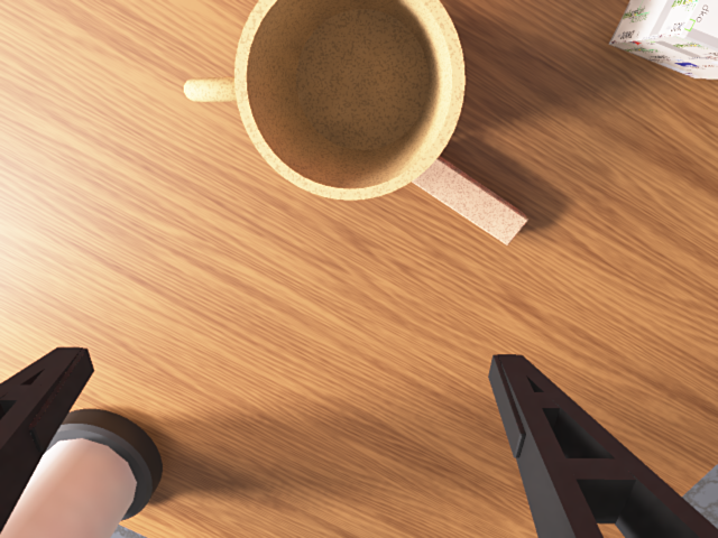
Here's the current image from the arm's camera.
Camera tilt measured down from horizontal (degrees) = 69
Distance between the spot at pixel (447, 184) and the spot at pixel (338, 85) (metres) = 0.078
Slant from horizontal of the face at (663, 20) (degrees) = 90
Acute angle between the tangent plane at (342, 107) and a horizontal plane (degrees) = 0
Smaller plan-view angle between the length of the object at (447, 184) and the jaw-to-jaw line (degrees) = 31
